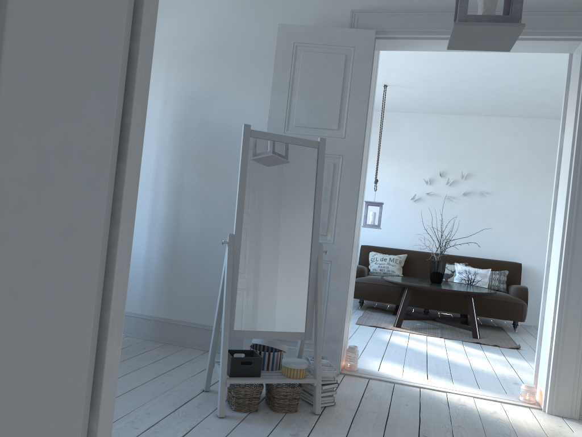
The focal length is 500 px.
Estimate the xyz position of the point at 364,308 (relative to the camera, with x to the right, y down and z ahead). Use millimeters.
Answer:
(981, 1078, 6767)

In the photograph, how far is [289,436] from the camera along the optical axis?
2.34 meters

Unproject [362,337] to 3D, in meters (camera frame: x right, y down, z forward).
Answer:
(0.68, 1.04, 4.79)

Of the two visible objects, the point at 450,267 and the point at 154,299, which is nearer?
the point at 154,299

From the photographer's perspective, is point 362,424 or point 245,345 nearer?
point 362,424

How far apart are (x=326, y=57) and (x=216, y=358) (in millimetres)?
2208

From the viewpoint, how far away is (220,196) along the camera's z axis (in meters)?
3.74

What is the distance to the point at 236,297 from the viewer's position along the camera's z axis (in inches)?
104

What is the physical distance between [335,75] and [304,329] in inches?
68.1

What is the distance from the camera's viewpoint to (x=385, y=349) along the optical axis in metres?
4.39

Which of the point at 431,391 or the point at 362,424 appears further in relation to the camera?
the point at 431,391

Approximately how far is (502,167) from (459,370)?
3948mm

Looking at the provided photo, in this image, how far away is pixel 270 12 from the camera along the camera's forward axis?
12.1 feet

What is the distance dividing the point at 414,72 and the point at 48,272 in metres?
5.48

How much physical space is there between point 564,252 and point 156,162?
2.90 m

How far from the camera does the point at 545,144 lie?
6834mm

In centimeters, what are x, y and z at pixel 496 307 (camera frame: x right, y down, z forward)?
(245, 95, 601)

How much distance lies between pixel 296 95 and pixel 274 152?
84 cm

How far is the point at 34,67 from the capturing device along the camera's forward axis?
60 centimetres

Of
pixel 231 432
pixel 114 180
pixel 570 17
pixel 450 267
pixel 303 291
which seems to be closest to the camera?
pixel 114 180

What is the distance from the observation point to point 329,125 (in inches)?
134

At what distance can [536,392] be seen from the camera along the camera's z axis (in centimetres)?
339

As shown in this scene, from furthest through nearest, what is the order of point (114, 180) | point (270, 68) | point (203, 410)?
point (270, 68) → point (203, 410) → point (114, 180)
